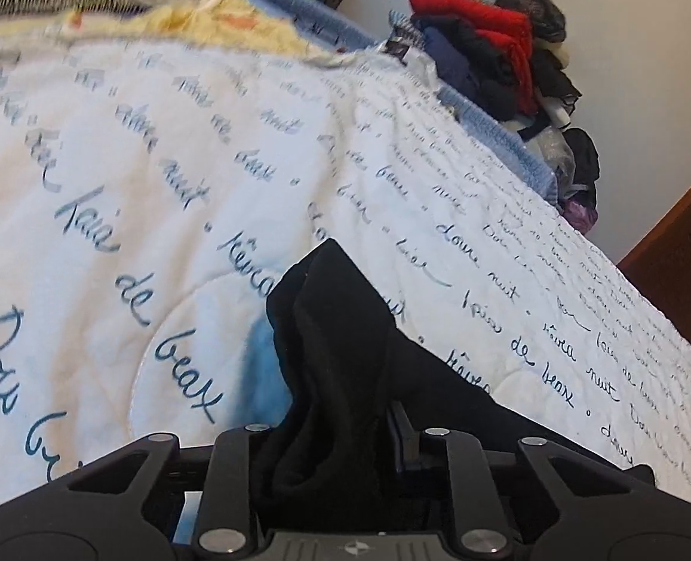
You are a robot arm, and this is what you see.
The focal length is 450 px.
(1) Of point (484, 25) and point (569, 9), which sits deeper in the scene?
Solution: point (569, 9)
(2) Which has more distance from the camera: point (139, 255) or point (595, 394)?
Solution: point (595, 394)
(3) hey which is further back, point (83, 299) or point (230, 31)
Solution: point (230, 31)
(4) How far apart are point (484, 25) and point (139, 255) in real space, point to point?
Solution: 70.3 inches
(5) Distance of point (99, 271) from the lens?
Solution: 6.7 inches
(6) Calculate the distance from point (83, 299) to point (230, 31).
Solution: 22.2 inches
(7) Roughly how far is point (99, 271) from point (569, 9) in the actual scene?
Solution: 98.0 inches
